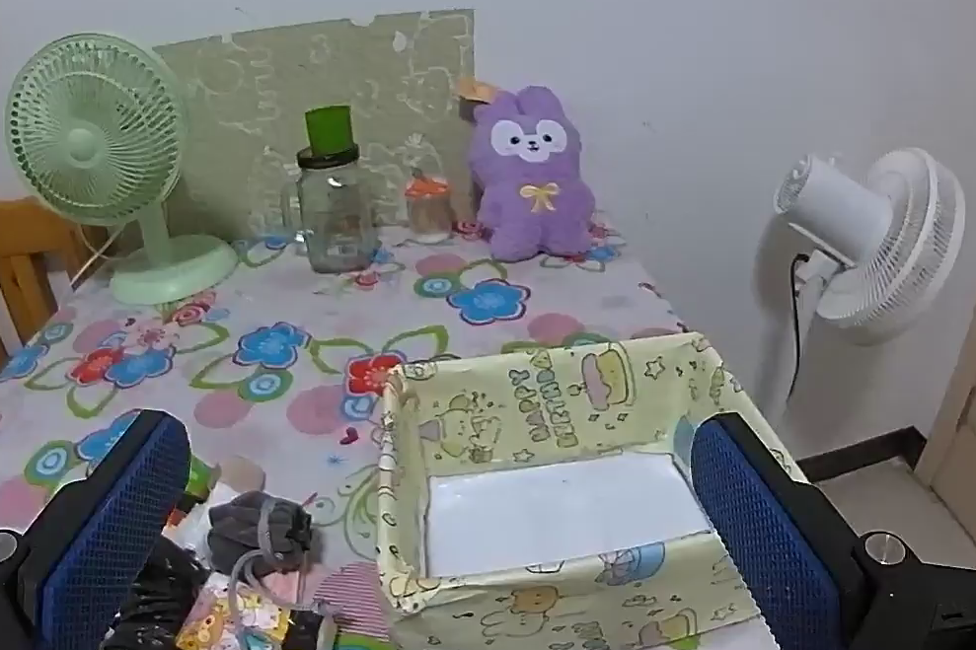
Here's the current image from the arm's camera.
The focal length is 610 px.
Looking from the camera, where would a wedge on the white floor fan stop it from drifting sideways into the plush, right or left? Answer: Left
Which would be the incorrect pick if the instruction was 'take the one on the right in this view', the plush or the white floor fan? Answer: The plush
